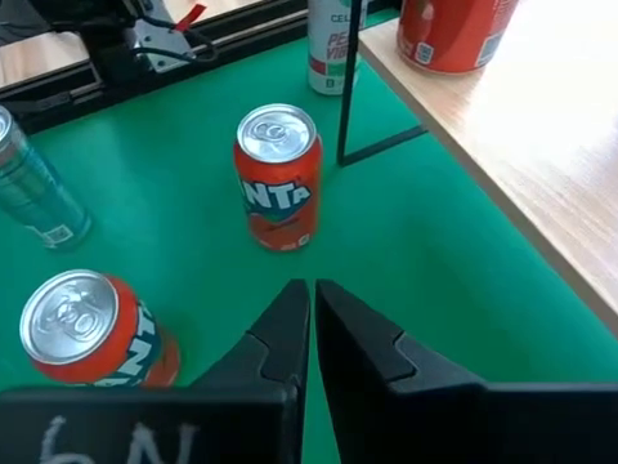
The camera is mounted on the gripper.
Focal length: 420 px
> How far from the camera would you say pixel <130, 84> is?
46.6 centimeters
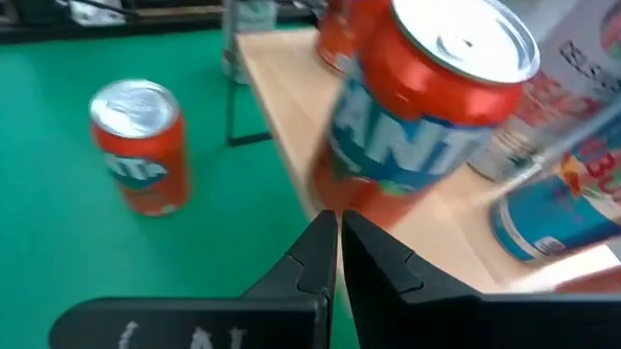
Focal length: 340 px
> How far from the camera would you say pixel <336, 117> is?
15.0 centimeters
